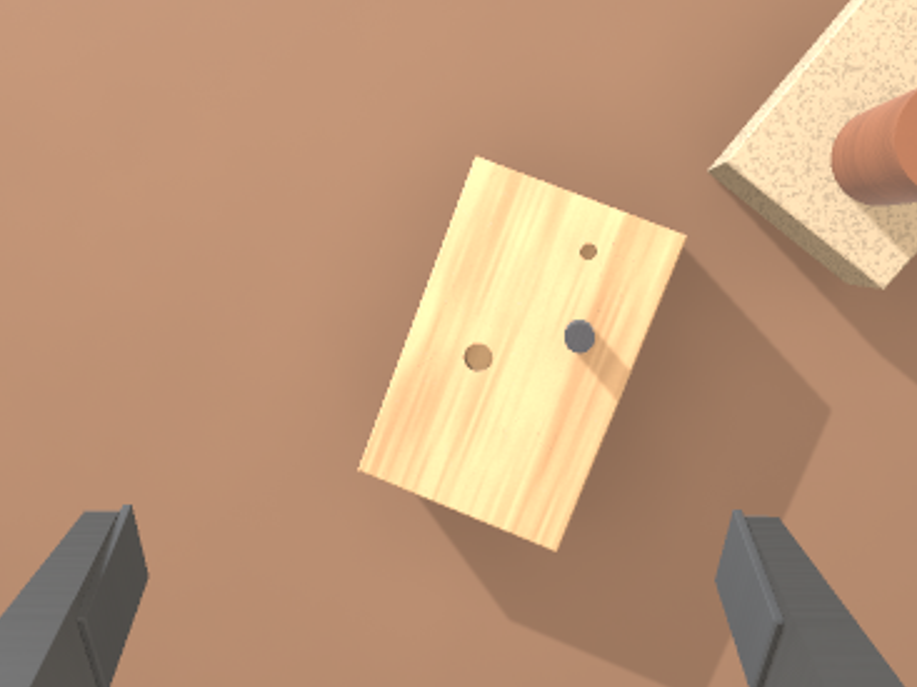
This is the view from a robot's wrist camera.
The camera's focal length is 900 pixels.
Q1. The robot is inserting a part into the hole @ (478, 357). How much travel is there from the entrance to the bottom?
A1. 0.5cm

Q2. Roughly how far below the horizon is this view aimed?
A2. 80°

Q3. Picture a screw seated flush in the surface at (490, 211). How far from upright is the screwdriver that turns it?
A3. 0°

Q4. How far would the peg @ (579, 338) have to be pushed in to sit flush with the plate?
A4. 1.1cm

